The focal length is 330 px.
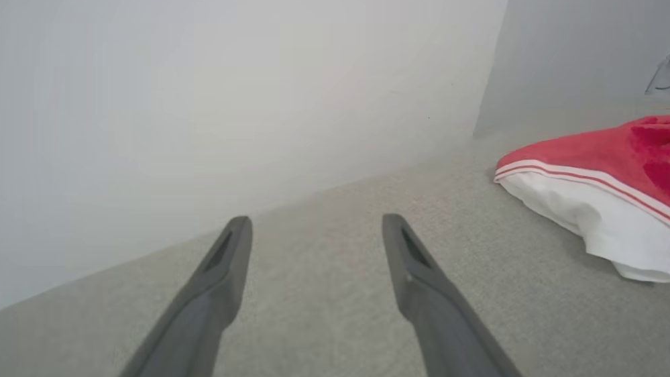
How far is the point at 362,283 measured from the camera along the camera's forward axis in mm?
270

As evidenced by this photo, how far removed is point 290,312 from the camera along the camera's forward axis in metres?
0.253

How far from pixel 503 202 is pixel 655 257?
120mm

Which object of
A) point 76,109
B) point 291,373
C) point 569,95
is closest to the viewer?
point 291,373

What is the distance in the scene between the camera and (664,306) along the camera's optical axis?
245mm

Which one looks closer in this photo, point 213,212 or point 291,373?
point 291,373

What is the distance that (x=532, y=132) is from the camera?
0.443 m

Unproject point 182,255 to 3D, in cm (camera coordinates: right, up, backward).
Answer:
(-14.5, -6.3, -30.8)

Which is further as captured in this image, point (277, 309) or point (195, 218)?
point (195, 218)

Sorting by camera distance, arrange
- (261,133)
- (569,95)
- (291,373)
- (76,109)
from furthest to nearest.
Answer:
1. (569,95)
2. (261,133)
3. (76,109)
4. (291,373)

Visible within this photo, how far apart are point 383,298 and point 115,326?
0.688 ft

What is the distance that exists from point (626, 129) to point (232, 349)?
385 millimetres

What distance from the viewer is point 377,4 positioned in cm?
41.2

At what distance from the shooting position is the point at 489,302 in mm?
252

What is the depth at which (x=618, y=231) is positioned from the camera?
0.257 meters

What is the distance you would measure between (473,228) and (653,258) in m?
0.126

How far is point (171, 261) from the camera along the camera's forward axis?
30.3 cm

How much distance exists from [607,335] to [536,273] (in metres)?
0.058

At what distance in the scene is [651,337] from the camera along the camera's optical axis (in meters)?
0.228

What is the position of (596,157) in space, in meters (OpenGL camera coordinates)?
(0.237, 0.028, -0.302)

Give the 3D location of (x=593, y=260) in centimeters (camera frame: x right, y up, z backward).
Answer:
(21.2, -5.9, -27.7)

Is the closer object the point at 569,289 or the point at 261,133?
the point at 569,289

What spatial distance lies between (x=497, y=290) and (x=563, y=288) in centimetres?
5.0
